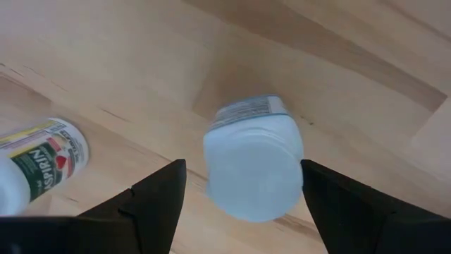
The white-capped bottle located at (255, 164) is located 2cm from the end effector's fingertips.
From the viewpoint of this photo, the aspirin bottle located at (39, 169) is 15cm away.
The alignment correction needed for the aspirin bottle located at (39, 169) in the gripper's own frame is 13cm to the left and 2cm down.
